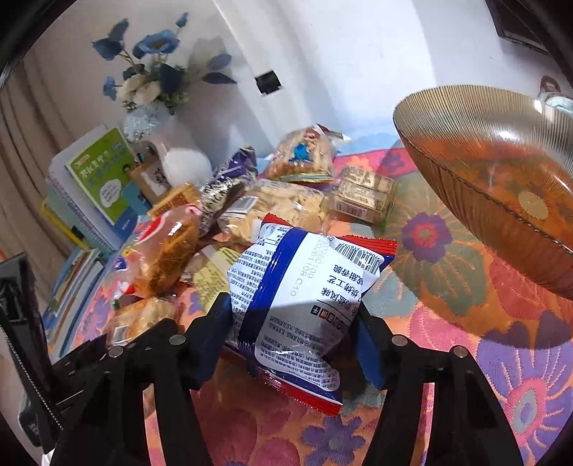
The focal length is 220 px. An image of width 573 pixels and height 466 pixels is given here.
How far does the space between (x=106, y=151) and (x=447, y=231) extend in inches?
25.30

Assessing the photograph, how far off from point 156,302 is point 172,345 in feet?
0.384

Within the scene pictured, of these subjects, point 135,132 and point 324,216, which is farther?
point 135,132

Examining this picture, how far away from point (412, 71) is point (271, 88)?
0.225 meters

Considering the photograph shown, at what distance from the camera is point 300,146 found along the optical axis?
8.36 inches

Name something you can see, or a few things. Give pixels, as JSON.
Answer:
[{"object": "ribbed amber glass bowl", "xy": [504, 186]}]

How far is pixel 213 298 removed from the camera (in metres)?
0.146

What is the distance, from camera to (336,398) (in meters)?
0.079

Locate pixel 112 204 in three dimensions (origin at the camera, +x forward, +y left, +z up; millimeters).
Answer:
(409, 418, 72)

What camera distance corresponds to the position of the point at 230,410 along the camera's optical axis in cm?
10.3

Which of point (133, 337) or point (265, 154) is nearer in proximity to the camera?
point (133, 337)

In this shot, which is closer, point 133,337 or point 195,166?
point 133,337

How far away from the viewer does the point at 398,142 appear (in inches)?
8.22

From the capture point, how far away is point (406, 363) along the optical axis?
58mm

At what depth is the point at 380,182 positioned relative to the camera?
0.172 metres

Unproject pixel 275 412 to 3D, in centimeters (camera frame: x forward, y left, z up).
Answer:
(9.6, 0.6, -10.1)

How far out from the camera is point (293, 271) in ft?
0.323

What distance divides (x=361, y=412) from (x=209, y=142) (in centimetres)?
49.2
